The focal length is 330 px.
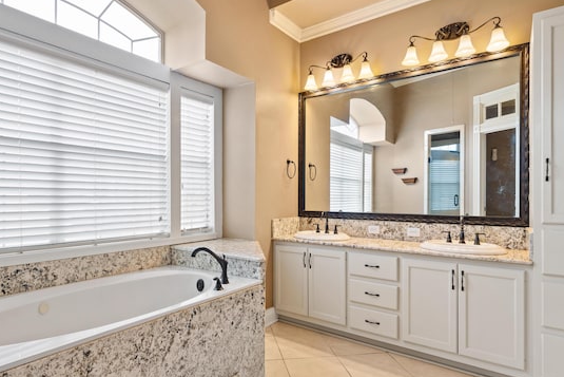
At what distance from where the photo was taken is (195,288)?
2.34m

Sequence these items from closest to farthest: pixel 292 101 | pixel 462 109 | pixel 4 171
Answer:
pixel 4 171
pixel 462 109
pixel 292 101

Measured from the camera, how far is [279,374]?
2343mm

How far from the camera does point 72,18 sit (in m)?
2.15

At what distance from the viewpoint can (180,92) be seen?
2.80m

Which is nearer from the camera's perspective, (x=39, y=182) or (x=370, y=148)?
(x=39, y=182)

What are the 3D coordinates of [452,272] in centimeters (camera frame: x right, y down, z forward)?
(120, 60, 241)

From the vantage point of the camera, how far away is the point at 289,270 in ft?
10.5

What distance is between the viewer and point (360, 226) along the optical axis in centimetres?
332

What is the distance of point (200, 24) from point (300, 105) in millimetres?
1465

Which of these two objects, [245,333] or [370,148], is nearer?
[245,333]

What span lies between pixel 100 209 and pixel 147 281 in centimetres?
60

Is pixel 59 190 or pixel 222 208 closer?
pixel 59 190

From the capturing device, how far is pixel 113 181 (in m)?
2.32

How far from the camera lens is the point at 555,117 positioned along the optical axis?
2118mm

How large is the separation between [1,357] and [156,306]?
50.4 inches

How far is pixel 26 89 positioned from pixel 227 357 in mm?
1969

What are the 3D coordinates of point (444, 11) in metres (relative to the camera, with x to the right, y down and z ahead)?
(1.39, -1.53, 2.90)

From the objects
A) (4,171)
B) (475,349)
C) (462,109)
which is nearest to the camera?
(4,171)

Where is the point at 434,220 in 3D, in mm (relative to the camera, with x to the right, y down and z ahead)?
(1312, 273, 2931)

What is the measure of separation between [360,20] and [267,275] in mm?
2686

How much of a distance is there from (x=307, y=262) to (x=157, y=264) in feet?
4.37

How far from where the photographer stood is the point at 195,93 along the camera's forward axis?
295 centimetres
